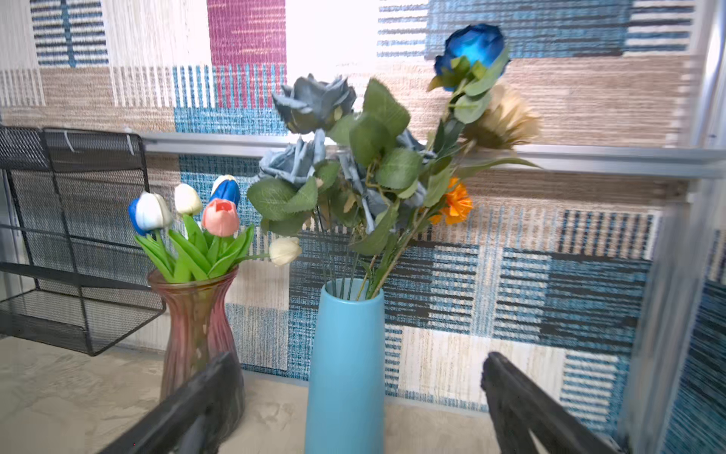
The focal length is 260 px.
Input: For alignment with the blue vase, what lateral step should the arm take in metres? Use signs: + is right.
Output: -0.011
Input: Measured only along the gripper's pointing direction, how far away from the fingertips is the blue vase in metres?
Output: 0.113
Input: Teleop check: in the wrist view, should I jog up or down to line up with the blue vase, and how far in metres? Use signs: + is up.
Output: -0.161
